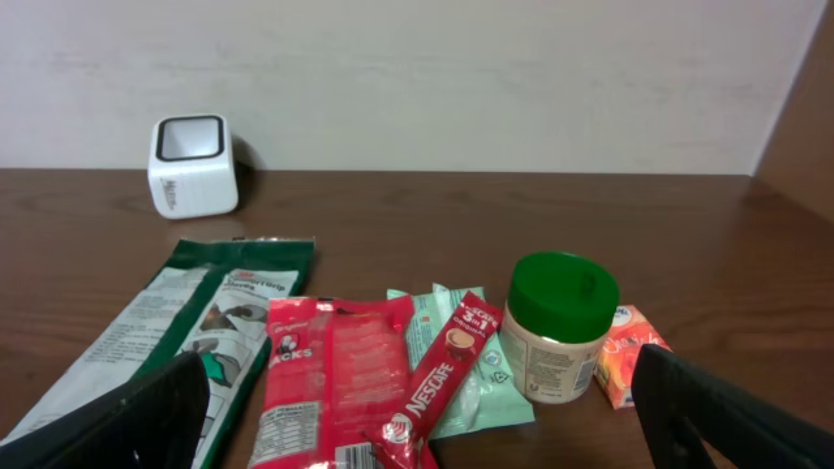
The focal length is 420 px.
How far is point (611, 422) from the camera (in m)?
0.272
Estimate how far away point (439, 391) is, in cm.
25.4
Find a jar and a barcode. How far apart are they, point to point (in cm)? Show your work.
Jar: at (563, 298), depth: about 25.0 cm
Barcode: at (587, 370), depth: about 26.9 cm
Gap in the image plane: about 5.4 cm
Depth gap = 26.9 - 25.0 = 1.9 cm
Straight-line distance = sqrt(gap in the image plane^2 + depth gap^2) = sqrt(5.4^2 + 1.9^2) = 5.7 cm
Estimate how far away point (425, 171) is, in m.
0.617
